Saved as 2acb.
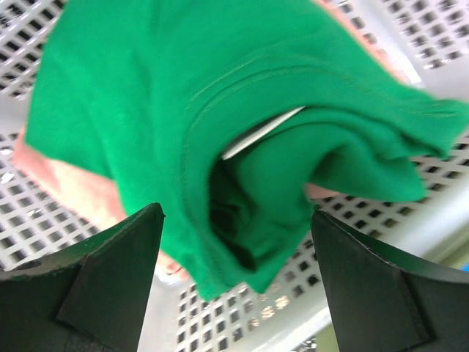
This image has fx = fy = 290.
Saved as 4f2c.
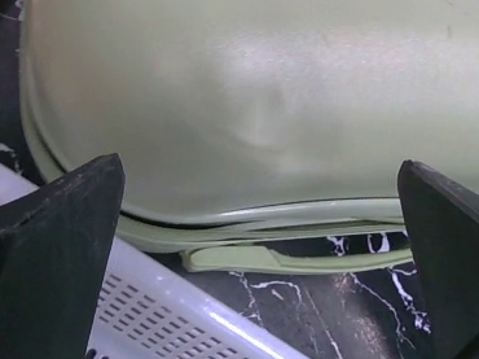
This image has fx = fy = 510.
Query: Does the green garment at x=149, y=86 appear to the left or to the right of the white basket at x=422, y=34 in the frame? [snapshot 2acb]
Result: left
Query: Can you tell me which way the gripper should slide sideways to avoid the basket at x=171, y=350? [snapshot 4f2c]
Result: right
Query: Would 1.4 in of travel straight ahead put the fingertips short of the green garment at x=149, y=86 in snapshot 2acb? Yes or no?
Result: yes
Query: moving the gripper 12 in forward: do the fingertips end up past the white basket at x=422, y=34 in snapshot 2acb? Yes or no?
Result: yes
